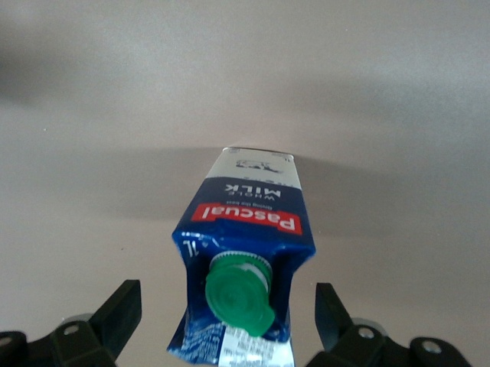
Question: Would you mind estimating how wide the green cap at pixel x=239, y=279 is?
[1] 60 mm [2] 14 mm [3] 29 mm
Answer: [3] 29 mm

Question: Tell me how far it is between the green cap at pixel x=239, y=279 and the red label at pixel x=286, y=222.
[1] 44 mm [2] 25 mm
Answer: [1] 44 mm

